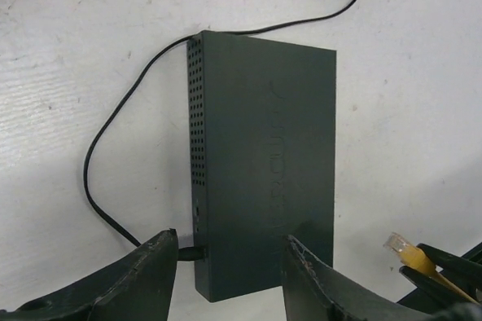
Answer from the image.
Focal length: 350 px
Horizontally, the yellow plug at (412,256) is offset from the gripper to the right.
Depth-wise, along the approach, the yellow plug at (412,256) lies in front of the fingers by 3.2 cm.
